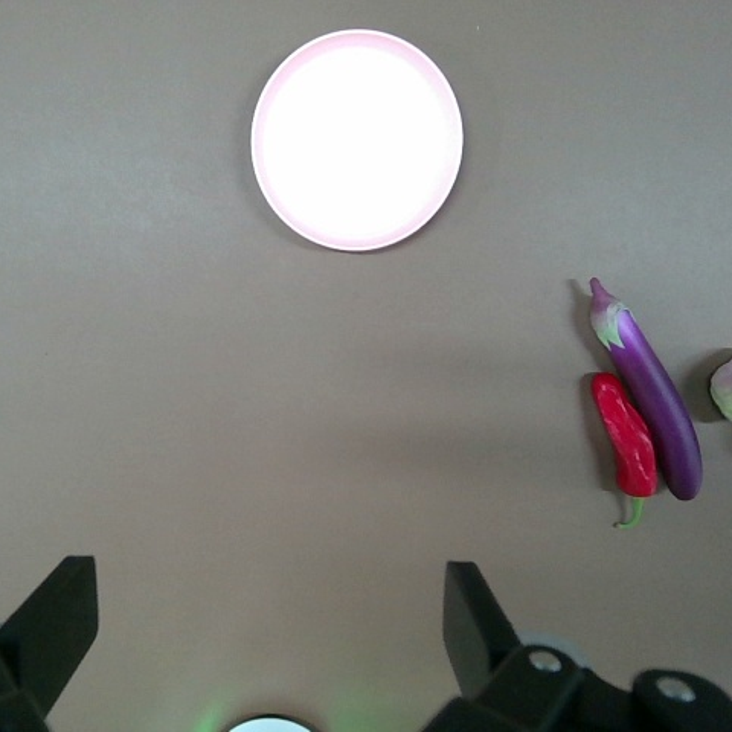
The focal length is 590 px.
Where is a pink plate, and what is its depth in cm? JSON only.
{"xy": [357, 141], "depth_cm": 56.9}
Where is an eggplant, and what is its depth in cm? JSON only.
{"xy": [650, 394], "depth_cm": 58.2}
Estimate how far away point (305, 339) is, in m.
0.61
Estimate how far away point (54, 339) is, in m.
0.62
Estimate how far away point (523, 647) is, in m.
0.11
